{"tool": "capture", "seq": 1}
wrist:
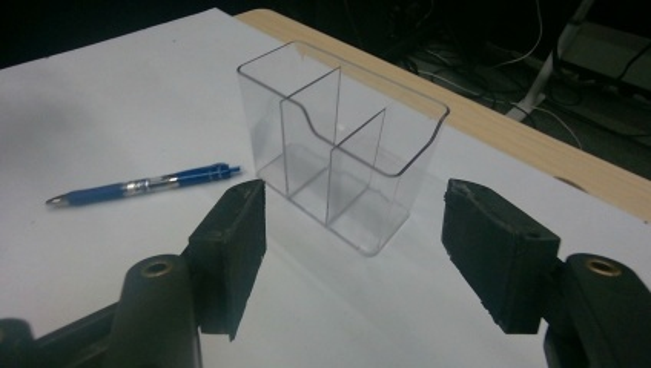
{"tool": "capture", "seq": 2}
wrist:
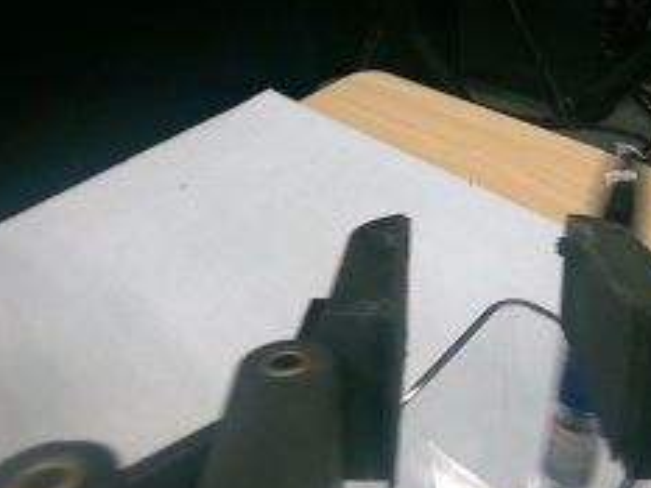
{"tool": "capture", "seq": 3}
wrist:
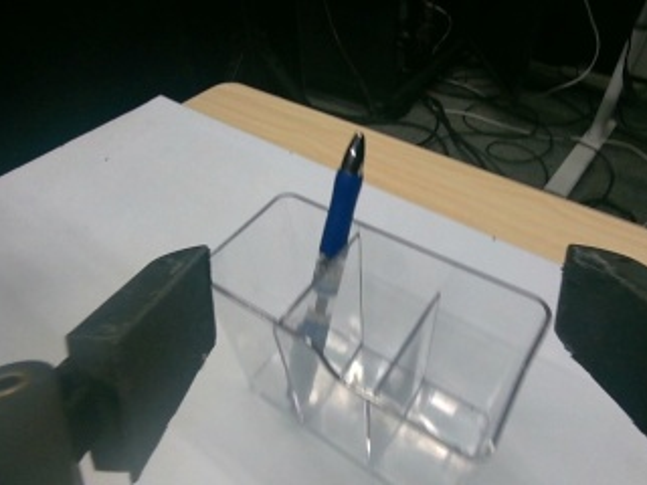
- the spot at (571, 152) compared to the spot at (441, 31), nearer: spot at (571, 152)
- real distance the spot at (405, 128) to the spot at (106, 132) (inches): 49.2
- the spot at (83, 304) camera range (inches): 11.8
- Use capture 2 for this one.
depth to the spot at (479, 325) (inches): 5.2
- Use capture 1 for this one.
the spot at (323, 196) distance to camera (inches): 9.1
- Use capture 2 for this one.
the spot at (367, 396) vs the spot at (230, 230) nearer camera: spot at (367, 396)
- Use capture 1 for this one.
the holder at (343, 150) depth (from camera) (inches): 7.4
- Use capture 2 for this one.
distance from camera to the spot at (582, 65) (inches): 52.9
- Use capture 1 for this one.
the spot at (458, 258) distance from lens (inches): 3.6
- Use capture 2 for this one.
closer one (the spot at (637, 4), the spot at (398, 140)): spot at (398, 140)
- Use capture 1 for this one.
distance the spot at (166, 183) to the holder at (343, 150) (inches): 6.4
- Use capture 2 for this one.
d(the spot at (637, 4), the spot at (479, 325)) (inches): 67.2
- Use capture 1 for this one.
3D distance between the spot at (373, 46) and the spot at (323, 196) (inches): 57.9
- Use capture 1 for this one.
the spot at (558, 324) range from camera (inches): 2.6
